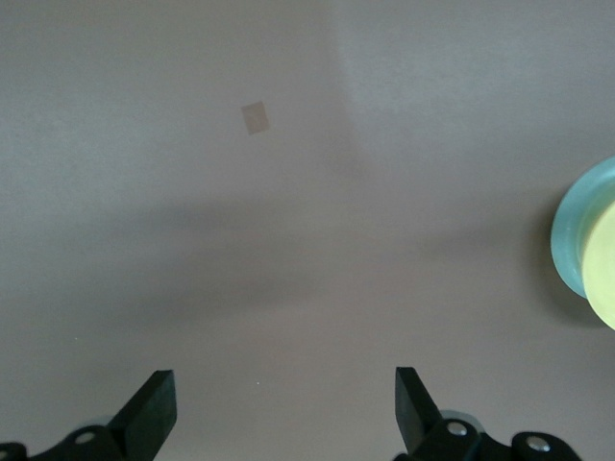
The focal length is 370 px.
camera-to-point at (350,334) distance: 17.8 inches
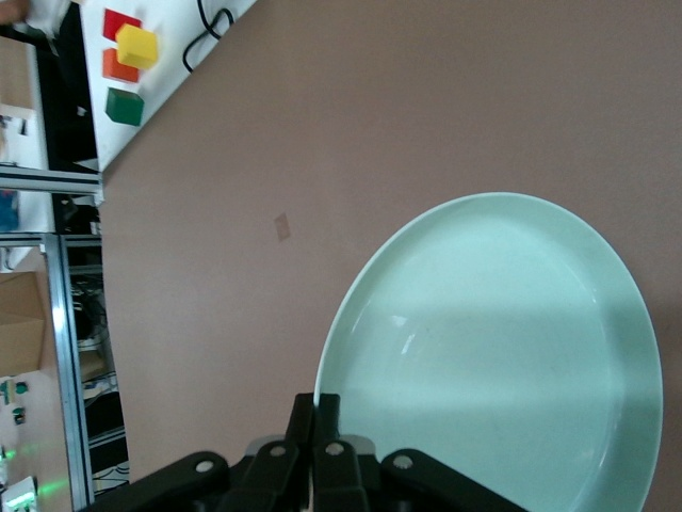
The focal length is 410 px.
camera-to-point at (325,290) distance: 17.4 inches
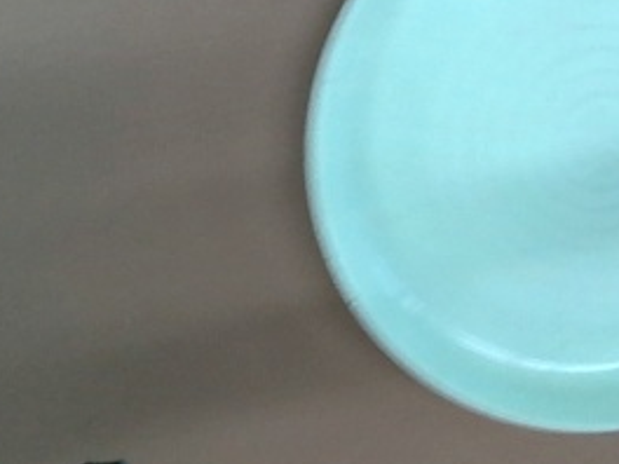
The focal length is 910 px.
camera-to-point at (451,212) distance: 11.3 inches
